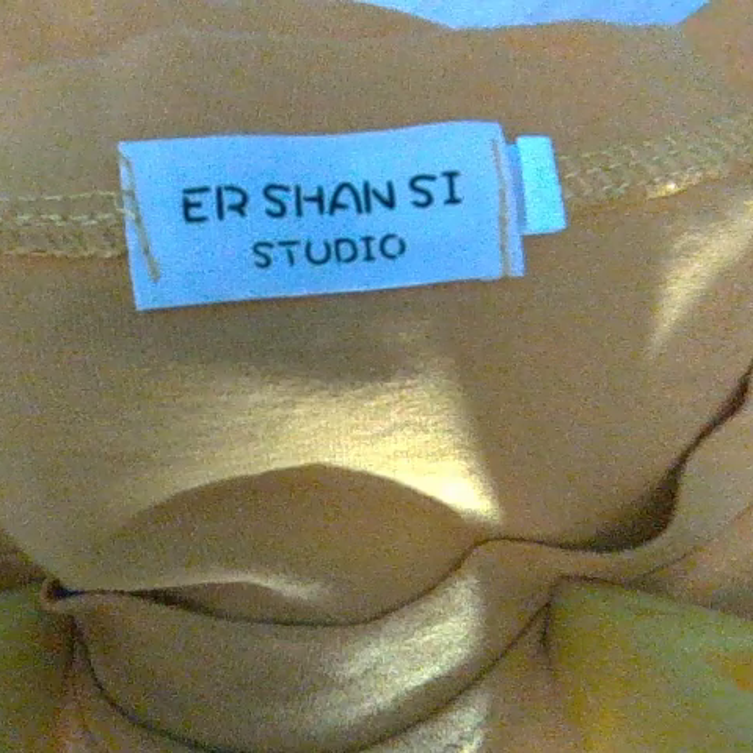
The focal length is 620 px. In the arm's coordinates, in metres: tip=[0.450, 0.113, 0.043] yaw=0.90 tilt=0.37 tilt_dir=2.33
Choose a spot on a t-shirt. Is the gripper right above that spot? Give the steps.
T-shirt: pixel (267, 424)
Going straight down, the gripper lands at: (309, 610)
Gap right in the image ≈ -0.006 m
Gap up in the image ≈ 0.030 m
Image right, in the arm's axes = (cos(yaw), sin(yaw)) = (cos(0.90), sin(0.90)) = (0.622, 0.783)
Image up, in the arm's axes = (-sin(yaw), cos(yaw)) = (-0.783, 0.622)
Move = gap right × image right + gap up × image up = -0.006 × (0.622, 0.783) + 0.030 × (-0.783, 0.622) = (-0.027, 0.014) m
Goal = tip + move = (0.450, 0.113) + (-0.027, 0.014) = (0.423, 0.127) m
Distance to move = √((-0.027)² + 0.014²) = 0.030 m
Lined up (within 0.02 m)? 0.030 ≥ 0.02, so no
